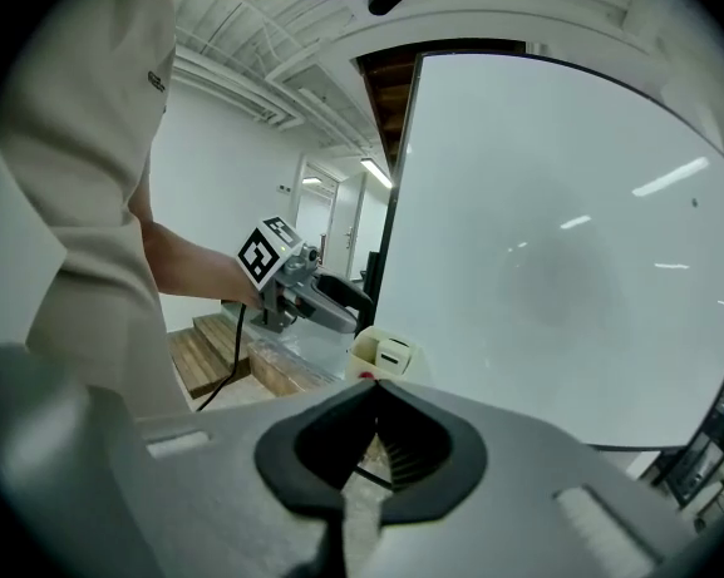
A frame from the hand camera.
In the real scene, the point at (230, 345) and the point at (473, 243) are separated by 181 cm, point to point.
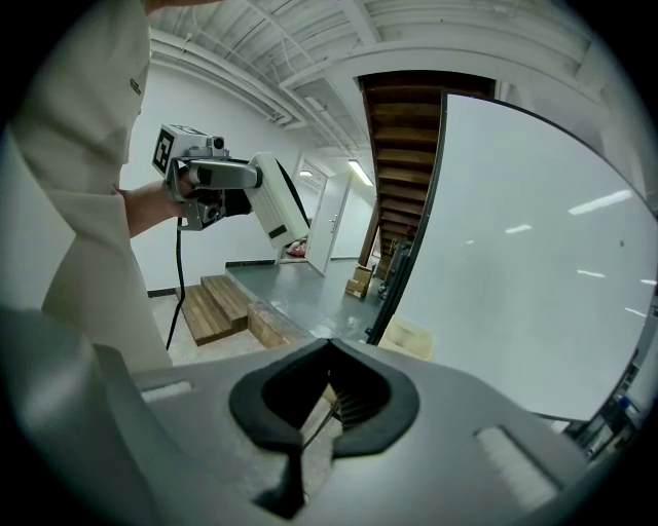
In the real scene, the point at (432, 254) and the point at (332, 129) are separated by 246 cm, point to point.
